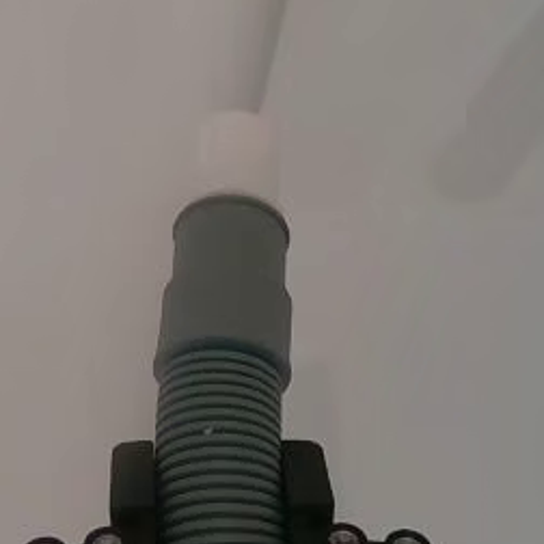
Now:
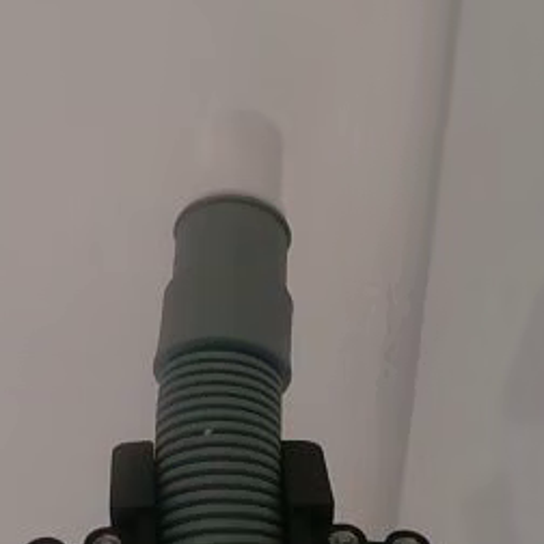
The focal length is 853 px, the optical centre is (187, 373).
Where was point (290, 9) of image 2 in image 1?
out of view
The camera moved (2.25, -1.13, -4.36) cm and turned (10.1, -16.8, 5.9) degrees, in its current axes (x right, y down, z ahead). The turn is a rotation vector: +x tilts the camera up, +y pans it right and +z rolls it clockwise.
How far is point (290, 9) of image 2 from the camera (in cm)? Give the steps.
In image 1: out of view, so can't triangulate
Estimated depth ≈ 44.1 cm
